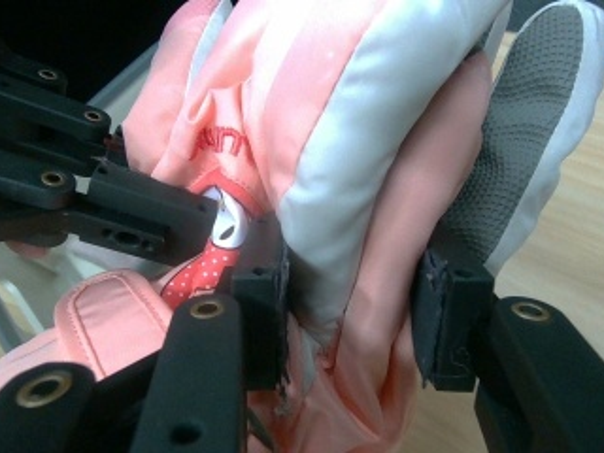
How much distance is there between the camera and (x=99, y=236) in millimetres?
90

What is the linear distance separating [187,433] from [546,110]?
0.312ft

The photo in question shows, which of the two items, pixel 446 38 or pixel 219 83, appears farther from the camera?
pixel 219 83

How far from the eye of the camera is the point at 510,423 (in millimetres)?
64

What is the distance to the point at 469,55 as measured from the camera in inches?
2.98

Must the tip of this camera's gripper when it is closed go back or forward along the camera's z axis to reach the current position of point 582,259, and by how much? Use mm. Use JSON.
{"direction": "forward", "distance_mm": 129}

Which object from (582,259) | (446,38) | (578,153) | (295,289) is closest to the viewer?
(446,38)

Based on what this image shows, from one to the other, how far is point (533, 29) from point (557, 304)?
7.42 inches

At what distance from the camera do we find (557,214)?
261mm

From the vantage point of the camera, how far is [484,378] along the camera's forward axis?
0.072 meters

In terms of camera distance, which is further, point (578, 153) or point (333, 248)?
point (578, 153)

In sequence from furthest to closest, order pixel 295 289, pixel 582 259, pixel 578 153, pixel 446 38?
pixel 578 153, pixel 582 259, pixel 295 289, pixel 446 38

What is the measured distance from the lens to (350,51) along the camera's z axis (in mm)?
68

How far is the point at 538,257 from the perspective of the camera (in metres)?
0.250

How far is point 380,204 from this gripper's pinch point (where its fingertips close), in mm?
34

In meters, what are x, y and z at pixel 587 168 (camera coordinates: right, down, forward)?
(0.192, -0.039, 0.272)

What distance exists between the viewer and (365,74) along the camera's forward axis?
6.8 cm

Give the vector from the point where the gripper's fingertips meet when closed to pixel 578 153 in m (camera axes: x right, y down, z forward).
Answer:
(0.181, -0.056, 0.167)

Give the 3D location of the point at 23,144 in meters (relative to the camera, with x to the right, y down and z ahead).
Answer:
(-0.074, -0.022, 0.108)

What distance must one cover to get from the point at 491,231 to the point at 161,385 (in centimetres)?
7.7

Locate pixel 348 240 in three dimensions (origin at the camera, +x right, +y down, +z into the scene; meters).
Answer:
(0.009, 0.003, 0.081)

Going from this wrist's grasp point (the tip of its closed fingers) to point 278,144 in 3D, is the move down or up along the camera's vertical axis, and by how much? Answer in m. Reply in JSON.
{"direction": "up", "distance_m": 0.022}

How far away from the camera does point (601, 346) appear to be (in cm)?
21.5

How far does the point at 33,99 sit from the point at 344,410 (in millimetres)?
106

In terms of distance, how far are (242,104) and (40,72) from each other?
7.1 cm
